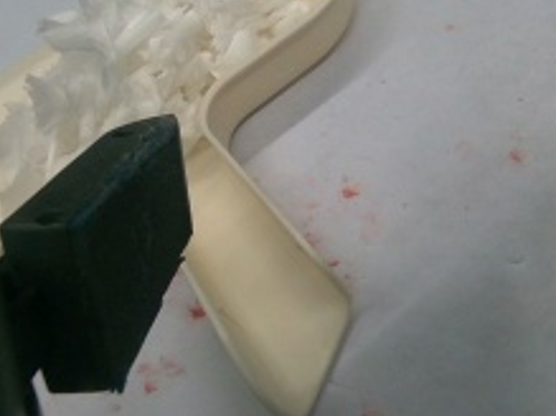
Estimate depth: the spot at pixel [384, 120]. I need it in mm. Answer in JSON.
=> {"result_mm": 160}
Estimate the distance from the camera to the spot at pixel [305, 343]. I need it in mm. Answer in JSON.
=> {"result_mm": 136}
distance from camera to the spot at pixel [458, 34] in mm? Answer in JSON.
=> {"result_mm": 166}
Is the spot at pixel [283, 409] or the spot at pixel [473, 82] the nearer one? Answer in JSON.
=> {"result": "spot at pixel [283, 409]"}
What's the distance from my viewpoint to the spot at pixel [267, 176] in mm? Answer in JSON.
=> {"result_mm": 165}
